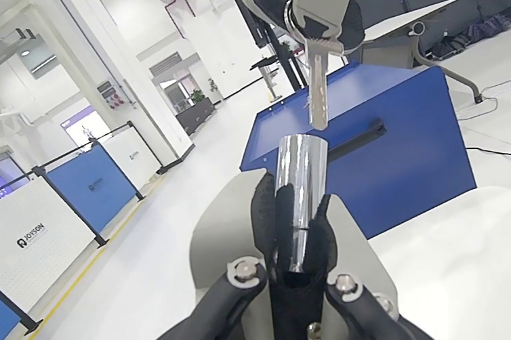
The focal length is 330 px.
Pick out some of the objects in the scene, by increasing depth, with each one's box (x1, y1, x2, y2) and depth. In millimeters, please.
blue metal box: [241, 64, 476, 238], 616 mm
blue barrier panel: [47, 146, 135, 233], 4180 mm
white barrier panel: [103, 128, 161, 190], 5207 mm

